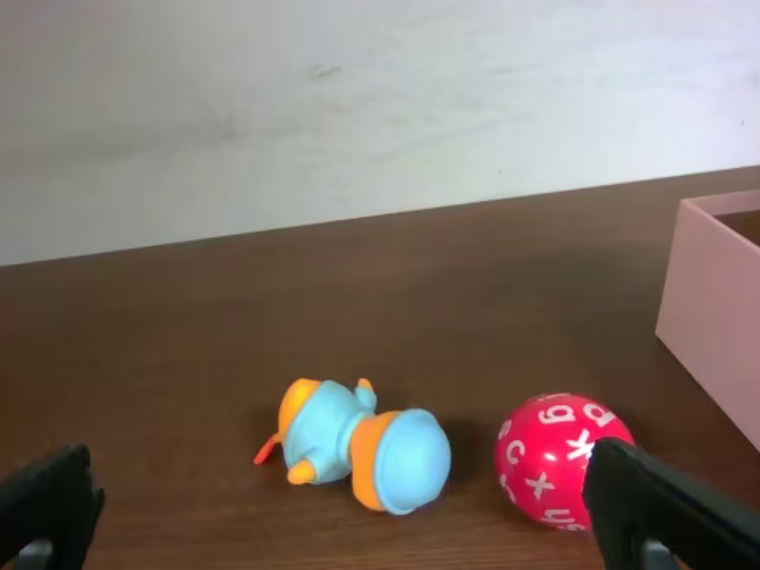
Operator: If someone wants the gripper to back off from the red ball at (x=551, y=433), which way, right or left, should they move it in the camera's view?
Robot: Left.
Operator: To move the box at (x=754, y=325) to the centre of the picture, should it be slid right or left?
Robot: Left.
Operator: A speaker who always confuses left and right asks for 'the left one' of the red ball at (x=551, y=433) and the duck toy at (x=339, y=440) in this picture. Which do they actually want, the red ball at (x=551, y=433) or the duck toy at (x=339, y=440)?
Robot: The red ball.
